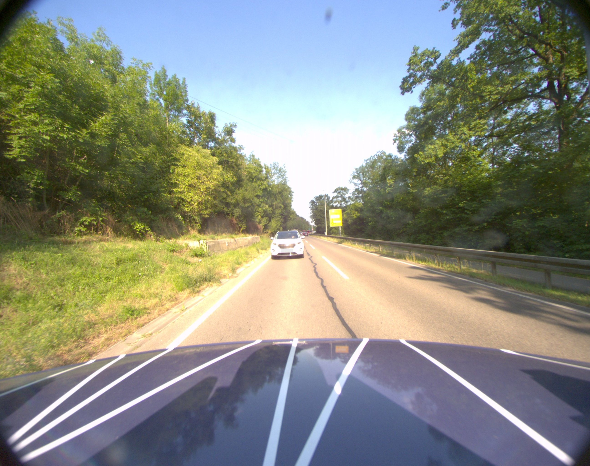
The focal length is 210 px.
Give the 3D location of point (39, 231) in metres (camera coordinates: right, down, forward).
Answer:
(-8.23, -0.13, 6.64)

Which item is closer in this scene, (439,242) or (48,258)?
(48,258)

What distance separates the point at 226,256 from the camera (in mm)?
12757

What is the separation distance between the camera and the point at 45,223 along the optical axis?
6786 mm

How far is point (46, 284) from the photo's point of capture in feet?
14.3

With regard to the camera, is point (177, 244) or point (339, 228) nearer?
point (177, 244)

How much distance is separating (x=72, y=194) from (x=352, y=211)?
97.1 feet

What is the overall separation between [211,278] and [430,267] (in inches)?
338

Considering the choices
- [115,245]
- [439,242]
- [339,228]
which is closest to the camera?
[115,245]

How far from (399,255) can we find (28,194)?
1558 centimetres

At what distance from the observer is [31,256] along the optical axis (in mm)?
5104

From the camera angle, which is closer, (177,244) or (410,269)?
(410,269)

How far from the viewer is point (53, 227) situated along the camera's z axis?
658cm

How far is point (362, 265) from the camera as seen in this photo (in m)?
9.48

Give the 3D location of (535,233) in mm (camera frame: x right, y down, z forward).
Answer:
(9451, -74, 8174)

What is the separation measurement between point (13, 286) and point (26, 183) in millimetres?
3831

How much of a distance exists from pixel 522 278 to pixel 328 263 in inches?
270

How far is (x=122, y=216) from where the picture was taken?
9.35 meters

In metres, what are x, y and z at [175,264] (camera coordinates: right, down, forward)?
(-4.69, 1.11, 8.02)

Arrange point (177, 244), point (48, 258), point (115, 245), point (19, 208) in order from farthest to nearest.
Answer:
1. point (177, 244)
2. point (115, 245)
3. point (19, 208)
4. point (48, 258)

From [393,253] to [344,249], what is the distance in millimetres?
5184

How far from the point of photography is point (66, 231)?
696 centimetres

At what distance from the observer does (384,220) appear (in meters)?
23.0
